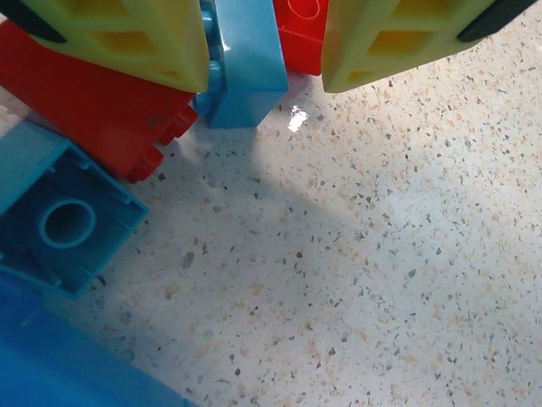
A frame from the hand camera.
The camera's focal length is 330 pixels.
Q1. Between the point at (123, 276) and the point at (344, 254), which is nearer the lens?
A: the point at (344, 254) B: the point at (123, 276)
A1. B

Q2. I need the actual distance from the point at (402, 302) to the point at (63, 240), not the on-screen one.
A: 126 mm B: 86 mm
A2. A

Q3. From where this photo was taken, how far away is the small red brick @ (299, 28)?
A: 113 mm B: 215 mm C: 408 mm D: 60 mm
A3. A

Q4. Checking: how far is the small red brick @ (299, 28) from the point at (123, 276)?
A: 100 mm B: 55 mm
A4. A

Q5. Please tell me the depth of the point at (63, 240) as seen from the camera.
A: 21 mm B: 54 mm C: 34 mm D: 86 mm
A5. D

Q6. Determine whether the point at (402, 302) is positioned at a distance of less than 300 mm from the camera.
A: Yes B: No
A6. A

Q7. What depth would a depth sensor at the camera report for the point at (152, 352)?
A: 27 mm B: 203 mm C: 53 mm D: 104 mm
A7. D

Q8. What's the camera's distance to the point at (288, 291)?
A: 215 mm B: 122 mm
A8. B

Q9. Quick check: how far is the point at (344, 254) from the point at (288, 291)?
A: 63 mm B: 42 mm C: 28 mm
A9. C

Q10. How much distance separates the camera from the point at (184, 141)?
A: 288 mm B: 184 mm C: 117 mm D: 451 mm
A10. C

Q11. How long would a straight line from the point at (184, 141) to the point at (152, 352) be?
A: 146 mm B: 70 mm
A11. B

